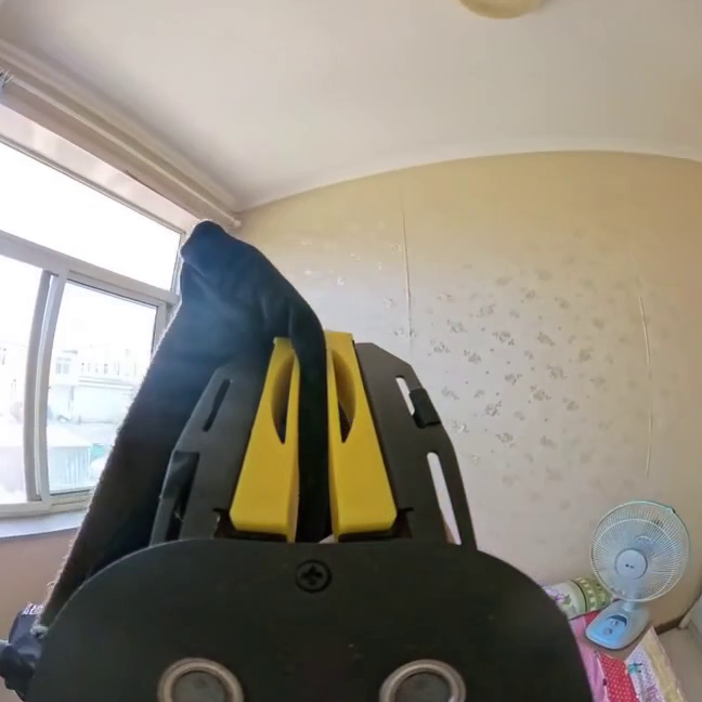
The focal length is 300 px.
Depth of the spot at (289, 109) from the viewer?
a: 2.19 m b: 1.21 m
b
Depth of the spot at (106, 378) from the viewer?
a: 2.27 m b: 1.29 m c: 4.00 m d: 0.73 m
b
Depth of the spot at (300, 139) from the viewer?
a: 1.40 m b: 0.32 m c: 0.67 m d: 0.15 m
a
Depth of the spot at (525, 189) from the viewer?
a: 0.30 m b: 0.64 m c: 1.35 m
c
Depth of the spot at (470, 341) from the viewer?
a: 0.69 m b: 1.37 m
b
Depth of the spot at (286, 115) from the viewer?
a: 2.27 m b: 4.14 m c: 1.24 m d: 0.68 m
c
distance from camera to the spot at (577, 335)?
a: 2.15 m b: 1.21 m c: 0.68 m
b
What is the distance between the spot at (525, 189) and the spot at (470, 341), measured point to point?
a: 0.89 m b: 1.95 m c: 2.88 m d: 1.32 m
a
